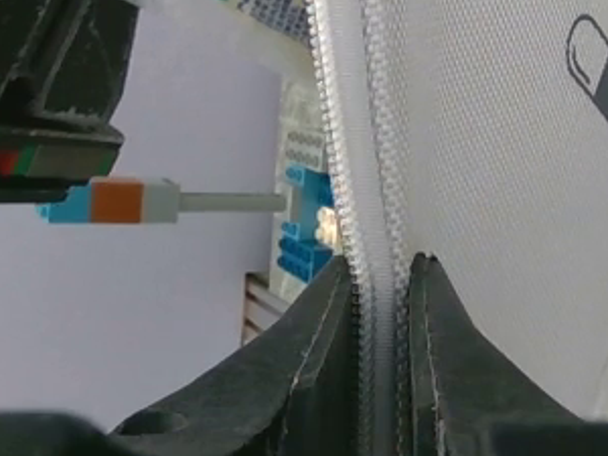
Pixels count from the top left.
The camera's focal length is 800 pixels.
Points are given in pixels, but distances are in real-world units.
### Checking: how far is pixel (x=25, y=335) from pixel (x=254, y=373)?
75.7 centimetres

### Checking: how far is pixel (x=148, y=386) from pixel (x=100, y=146)?
72.1 centimetres

### Checking: how far is pixel (x=457, y=260) from pixel (x=578, y=307)?
6.0 centimetres

